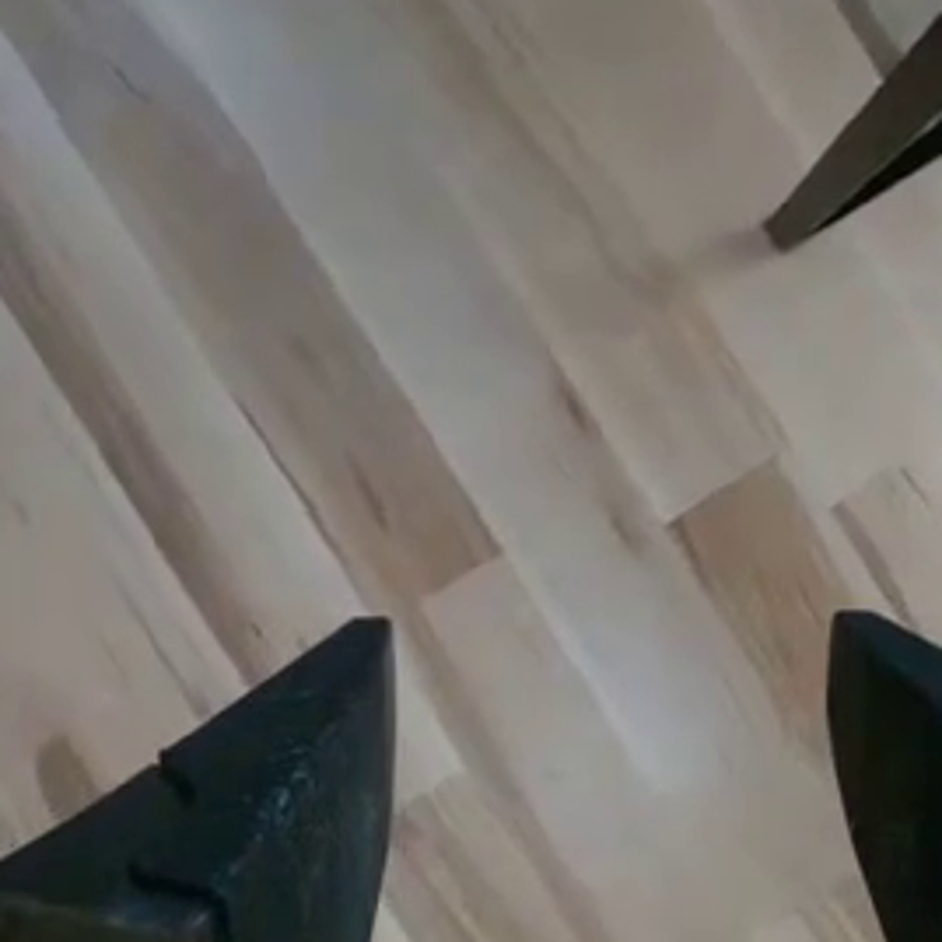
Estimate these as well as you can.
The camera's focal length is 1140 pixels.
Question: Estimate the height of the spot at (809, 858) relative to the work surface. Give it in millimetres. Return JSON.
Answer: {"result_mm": 0}

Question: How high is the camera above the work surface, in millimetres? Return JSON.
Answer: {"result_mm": 336}

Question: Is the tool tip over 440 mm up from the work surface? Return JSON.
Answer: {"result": false}

